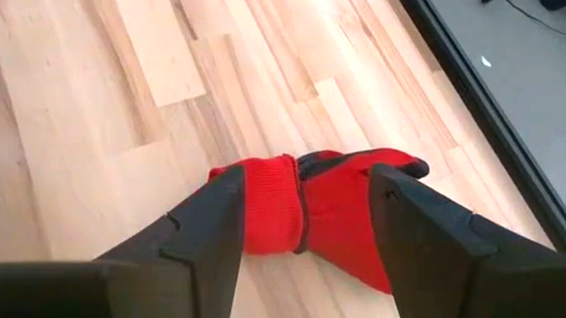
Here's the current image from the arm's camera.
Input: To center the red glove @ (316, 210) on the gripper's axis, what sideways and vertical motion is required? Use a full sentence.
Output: In the plane normal to the approach direction, the tool must move to align with the red glove @ (316, 210) by 0.7 inches right and 3.9 inches down.
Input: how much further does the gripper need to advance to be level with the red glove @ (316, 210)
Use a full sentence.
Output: Moving straight along its axis, the tool tip reaches the level of the red glove @ (316, 210) after 5.1 inches.
